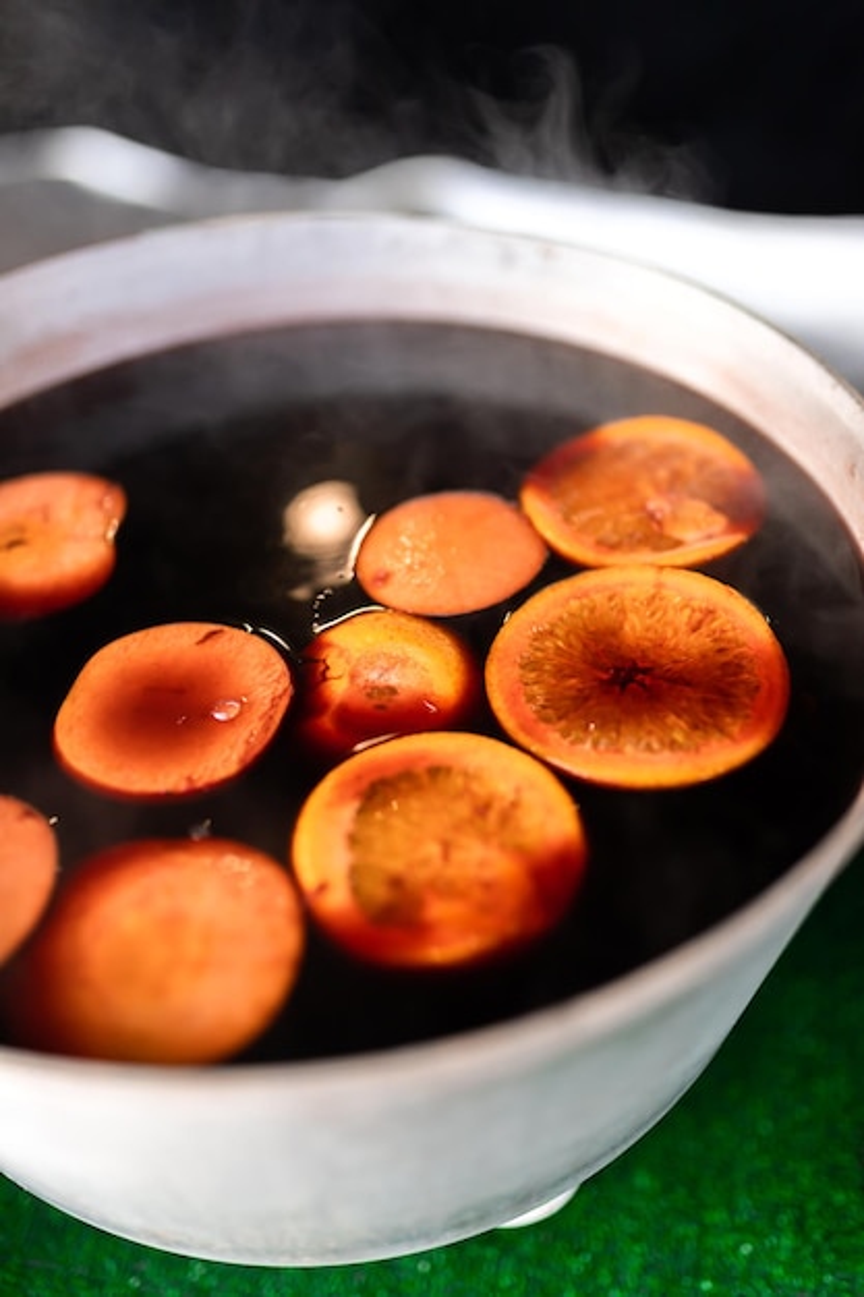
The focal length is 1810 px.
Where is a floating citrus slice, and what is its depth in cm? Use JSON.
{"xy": [639, 676], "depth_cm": 44.6}
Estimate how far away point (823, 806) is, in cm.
41.9
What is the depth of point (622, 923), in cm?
40.1
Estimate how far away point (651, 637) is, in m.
0.457
